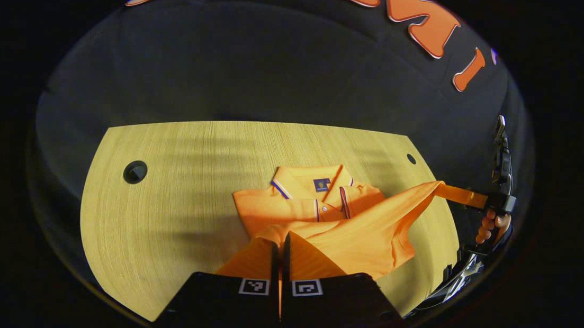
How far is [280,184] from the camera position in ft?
0.990

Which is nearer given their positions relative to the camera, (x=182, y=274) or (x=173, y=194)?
(x=182, y=274)

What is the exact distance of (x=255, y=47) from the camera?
0.207 meters

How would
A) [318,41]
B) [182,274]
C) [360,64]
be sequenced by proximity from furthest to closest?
[360,64]
[318,41]
[182,274]

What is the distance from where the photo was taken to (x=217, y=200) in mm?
260

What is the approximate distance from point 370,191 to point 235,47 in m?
0.423

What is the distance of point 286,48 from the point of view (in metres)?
0.222

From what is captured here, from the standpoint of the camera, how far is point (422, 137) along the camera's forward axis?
0.623m

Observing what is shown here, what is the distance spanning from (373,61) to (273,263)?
415mm

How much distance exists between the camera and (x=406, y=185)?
438mm

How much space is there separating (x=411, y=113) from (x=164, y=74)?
2.408ft

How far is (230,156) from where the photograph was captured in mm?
323

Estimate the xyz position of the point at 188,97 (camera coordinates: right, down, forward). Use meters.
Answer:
(-0.199, -0.148, 0.262)

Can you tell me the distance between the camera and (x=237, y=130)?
1.222ft

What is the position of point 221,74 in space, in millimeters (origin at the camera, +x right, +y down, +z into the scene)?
(-121, -179, 239)

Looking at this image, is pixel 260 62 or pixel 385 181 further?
pixel 385 181

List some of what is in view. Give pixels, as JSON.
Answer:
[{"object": "shirt", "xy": [360, 234]}]

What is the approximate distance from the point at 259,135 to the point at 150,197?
28.1cm
